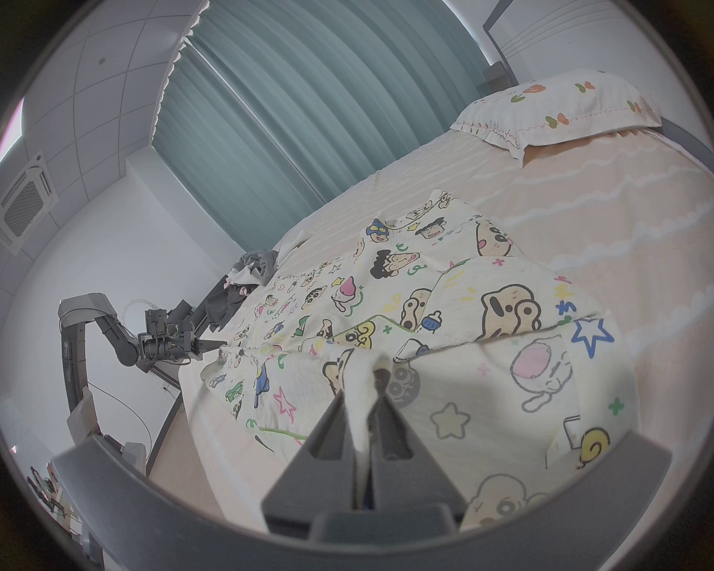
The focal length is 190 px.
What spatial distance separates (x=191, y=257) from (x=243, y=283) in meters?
2.154

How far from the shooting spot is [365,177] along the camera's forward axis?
4.630ft

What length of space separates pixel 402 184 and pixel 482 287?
0.493 metres

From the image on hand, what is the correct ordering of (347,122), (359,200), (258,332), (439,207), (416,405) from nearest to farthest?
(416,405) < (439,207) < (258,332) < (359,200) < (347,122)

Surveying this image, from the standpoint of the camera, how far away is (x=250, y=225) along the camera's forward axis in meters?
2.112

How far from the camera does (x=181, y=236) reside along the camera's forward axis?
6.351 feet

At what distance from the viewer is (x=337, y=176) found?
146.4 centimetres

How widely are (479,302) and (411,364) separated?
0.065 metres

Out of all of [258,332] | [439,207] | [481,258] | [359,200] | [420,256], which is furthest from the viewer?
[359,200]

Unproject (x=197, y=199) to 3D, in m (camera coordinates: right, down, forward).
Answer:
(-2.177, -1.182, 2.022)

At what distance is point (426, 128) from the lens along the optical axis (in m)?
1.050

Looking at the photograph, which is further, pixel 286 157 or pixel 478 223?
pixel 286 157

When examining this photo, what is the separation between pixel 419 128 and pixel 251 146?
144.6 centimetres

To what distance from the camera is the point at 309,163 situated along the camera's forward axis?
1.434 m

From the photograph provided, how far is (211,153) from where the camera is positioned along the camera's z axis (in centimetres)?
148.6

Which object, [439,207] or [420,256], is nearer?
[420,256]

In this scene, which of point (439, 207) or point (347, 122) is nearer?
point (439, 207)

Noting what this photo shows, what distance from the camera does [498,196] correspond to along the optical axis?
20.1cm

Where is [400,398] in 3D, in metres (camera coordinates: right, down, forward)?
(0.031, 0.079, 0.123)

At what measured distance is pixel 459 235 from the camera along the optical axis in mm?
165

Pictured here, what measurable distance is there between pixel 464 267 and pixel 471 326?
5.3 cm

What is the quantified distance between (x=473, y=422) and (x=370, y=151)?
1600 mm

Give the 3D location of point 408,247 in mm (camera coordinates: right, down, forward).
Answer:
(64, -48, 230)
